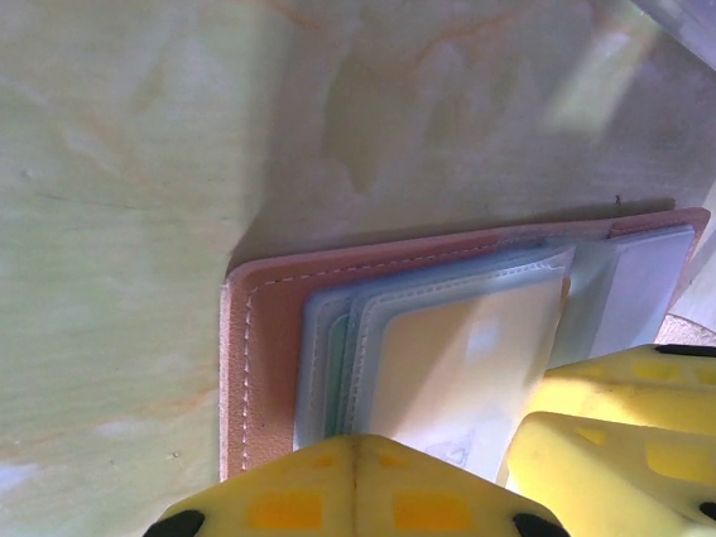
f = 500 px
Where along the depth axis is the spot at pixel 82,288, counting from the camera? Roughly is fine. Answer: 6 centimetres
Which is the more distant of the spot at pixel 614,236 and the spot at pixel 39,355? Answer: the spot at pixel 614,236
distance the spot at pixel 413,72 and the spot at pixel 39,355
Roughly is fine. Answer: 7 centimetres
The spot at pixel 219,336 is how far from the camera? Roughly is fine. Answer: 8 centimetres
